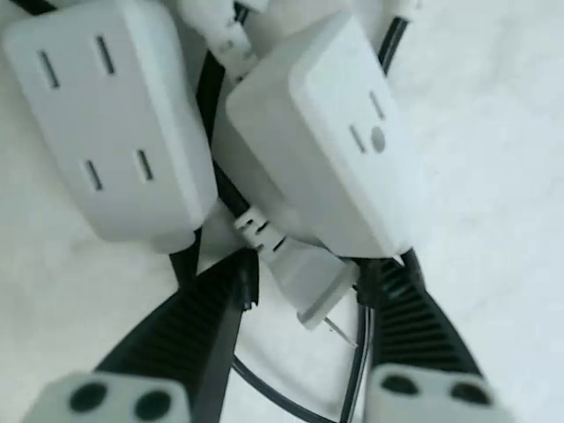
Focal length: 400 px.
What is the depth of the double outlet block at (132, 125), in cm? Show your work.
True size ≈ 3.1 cm
Edges: (51, 149), (196, 107)
Apparent size = √((196 − 51)² + (149 − 107)²) = 151 px
Depth = focal length × true size ÷ apparent size = 400 × 3.1 ÷ 151 = 8.2 cm
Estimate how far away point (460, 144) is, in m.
0.12
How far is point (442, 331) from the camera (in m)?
0.09
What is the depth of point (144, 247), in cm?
11.3
